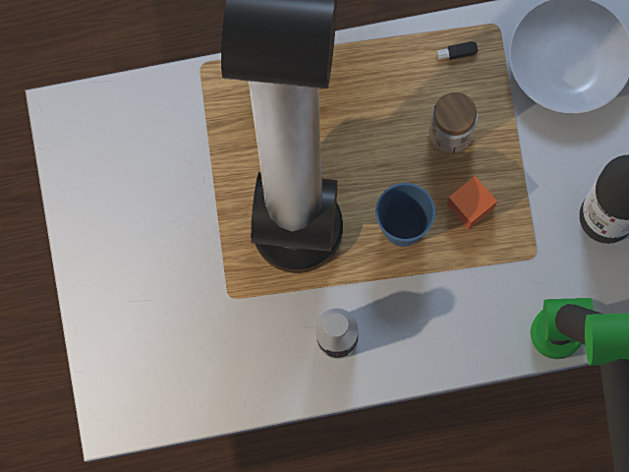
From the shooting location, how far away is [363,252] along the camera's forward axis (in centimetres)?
216.9

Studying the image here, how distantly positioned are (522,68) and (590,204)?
0.779 feet

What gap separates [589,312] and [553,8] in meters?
0.56

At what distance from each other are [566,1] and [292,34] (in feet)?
2.62

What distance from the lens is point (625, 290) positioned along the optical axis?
7.053 feet

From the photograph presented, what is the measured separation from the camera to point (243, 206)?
7.171 feet

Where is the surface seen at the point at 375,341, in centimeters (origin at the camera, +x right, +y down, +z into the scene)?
(8.2, 14.2, 214.4)

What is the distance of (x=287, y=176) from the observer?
183.2cm

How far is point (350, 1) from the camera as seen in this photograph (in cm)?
288.0

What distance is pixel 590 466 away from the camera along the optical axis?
2.70 meters

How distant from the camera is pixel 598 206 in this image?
6.663 ft

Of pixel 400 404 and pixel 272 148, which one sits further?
pixel 400 404

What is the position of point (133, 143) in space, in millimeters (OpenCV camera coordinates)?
(-251, -128, 2209)

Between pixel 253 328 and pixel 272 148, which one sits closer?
pixel 272 148

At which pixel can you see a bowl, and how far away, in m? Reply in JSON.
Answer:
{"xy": [570, 54], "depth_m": 2.215}

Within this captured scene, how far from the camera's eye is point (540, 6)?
7.204 feet

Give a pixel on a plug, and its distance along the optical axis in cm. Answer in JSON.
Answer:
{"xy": [458, 50], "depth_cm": 220.9}

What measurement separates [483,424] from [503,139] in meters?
0.69

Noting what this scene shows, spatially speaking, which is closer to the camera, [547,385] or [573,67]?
[573,67]
